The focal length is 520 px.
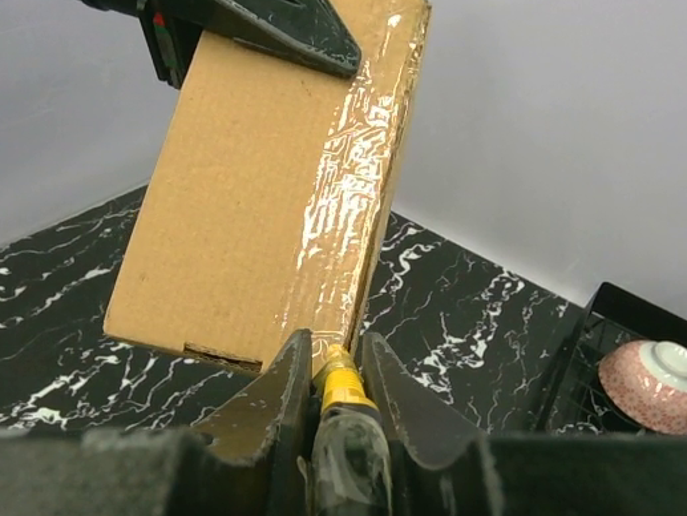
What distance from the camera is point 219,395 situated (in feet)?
1.69

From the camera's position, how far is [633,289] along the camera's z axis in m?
0.69

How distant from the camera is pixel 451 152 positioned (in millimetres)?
747

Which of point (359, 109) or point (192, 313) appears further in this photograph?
point (359, 109)

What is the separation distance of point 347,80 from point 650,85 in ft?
1.65

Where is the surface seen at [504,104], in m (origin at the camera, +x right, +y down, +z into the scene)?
(0.207, -0.198, 0.676)

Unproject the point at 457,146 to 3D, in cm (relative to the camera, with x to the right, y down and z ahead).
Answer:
(16.1, -15.6, 73.8)

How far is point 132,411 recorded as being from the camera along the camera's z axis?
484 millimetres

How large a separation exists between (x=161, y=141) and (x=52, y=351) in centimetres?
43.7

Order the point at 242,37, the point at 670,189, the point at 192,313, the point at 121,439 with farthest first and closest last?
the point at 670,189 → the point at 242,37 → the point at 192,313 → the point at 121,439

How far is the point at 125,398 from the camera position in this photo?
493mm

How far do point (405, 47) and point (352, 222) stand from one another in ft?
0.28

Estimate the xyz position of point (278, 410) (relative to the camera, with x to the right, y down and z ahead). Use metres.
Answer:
(-0.011, 0.026, 0.088)

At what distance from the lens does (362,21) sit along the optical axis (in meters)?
0.24

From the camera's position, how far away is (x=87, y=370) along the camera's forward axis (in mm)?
510

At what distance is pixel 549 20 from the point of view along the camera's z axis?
0.60 metres

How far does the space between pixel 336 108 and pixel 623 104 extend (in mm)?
511

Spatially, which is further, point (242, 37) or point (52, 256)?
point (52, 256)

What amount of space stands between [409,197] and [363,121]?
60.5cm

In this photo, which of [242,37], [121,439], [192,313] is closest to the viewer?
[121,439]

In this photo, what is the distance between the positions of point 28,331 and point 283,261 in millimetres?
454

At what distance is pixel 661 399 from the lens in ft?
1.75

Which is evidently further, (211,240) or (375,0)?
(375,0)
